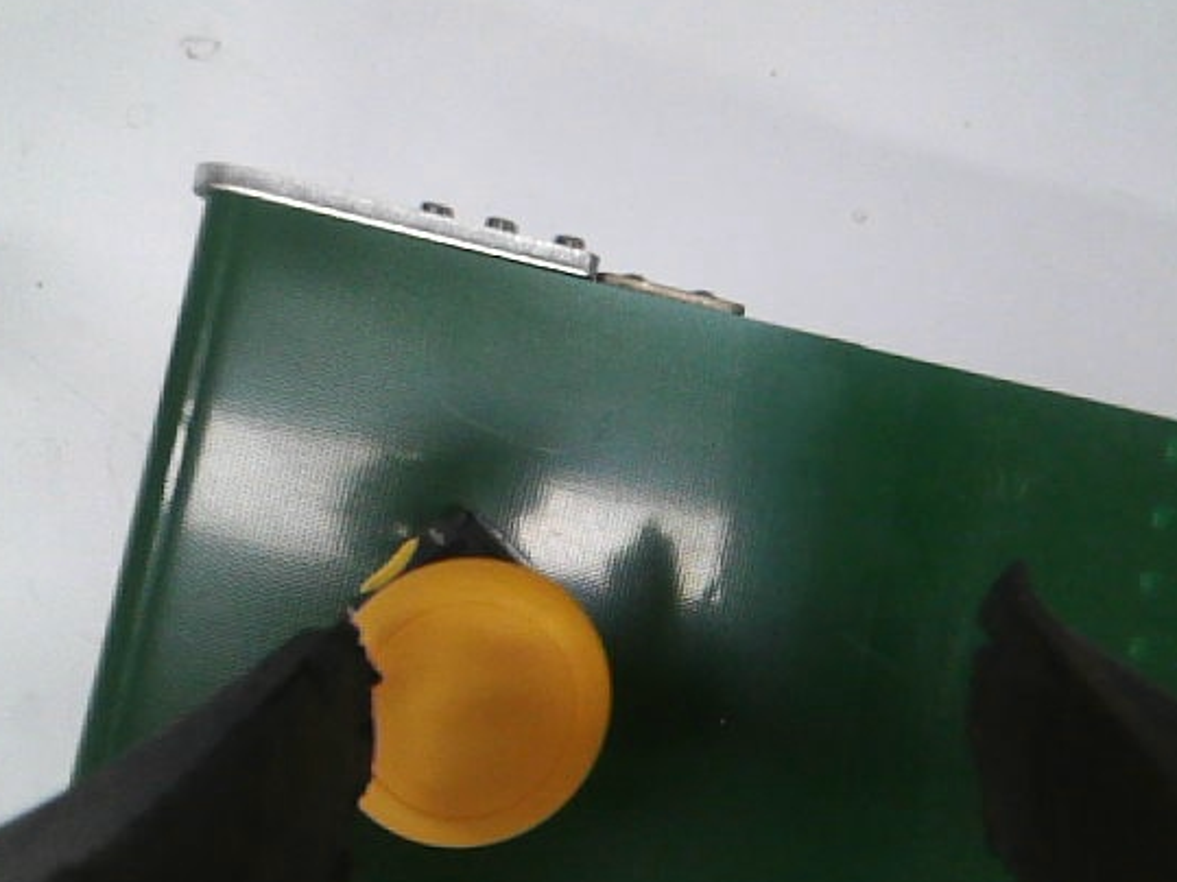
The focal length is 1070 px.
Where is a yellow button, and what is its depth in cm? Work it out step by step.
Pixel: (490, 697)
Edges: (479, 558), (489, 842)
Size in pixels = sqrt((489 - 479)^2 + (842 - 558)^2) = 284 px
Physical size ≈ 4.3 cm
Distance = focal length * physical size / size in pixels = 1070 * 4.3 / 284 = 16.2 cm
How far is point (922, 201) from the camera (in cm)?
30.8
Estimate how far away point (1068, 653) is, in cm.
10.7
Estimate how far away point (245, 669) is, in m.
0.210
